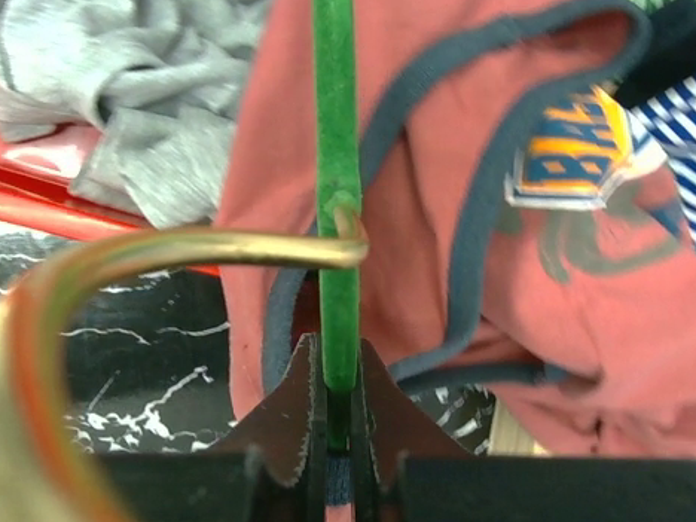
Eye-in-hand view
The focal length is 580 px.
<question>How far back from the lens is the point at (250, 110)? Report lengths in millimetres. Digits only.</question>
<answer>251</answer>
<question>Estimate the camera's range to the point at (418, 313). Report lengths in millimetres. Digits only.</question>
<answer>261</answer>
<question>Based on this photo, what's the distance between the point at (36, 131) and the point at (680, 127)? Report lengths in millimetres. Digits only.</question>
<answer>311</answer>
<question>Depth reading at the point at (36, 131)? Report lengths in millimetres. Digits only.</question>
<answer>299</answer>
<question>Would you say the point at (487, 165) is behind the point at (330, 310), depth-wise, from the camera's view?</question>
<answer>yes</answer>
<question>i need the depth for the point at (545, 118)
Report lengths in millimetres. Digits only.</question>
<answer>262</answer>
